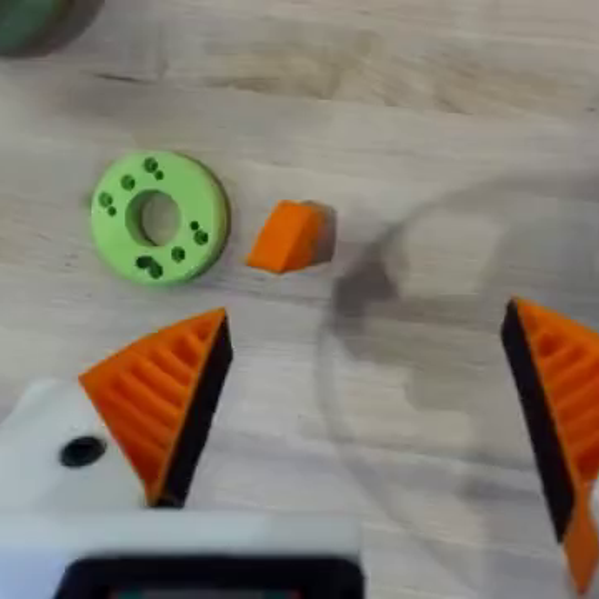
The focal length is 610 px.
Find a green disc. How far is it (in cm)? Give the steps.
Location: (168, 173)
Endpoints: (92, 219), (228, 219)
Size in the image = 228 - 92 = 136 px
Real size ≈ 9.1 cm
Distance from the camera = focal length × real size / size in the image = 610 × 9.1 / 136 = 40.8 cm
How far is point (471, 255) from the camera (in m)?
0.398
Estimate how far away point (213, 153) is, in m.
0.412
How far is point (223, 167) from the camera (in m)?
0.412
